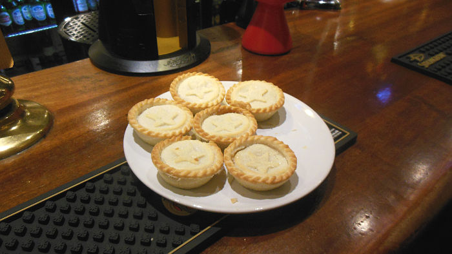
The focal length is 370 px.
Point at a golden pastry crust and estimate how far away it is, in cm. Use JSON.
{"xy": [256, 175], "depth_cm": 37.6}
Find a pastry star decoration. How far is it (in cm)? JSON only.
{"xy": [261, 162], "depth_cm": 39.8}
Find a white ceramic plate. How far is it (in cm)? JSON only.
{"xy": [223, 189], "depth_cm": 38.6}
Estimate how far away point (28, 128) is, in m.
0.47
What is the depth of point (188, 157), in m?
0.40
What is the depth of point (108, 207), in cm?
36.9
